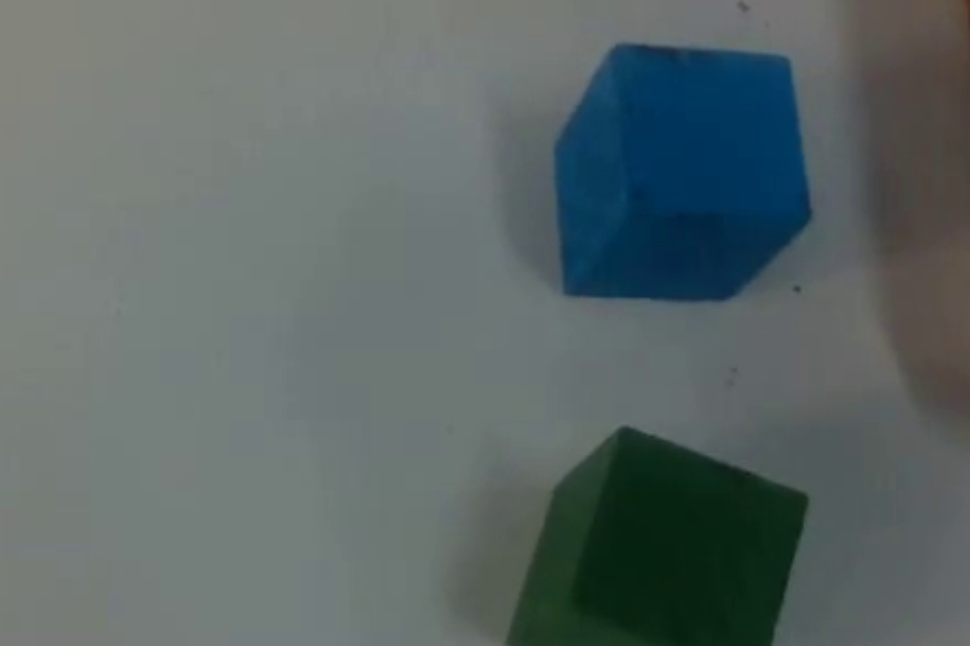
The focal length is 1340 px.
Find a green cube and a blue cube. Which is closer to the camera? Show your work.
Green cube: at (653, 594), depth ≈ 31.4 cm
Blue cube: at (682, 163), depth ≈ 34.9 cm
Compare the depths: 31.4 < 34.9
Answer: green cube
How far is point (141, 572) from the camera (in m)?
0.35
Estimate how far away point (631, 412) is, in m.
0.38
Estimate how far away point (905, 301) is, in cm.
40.4
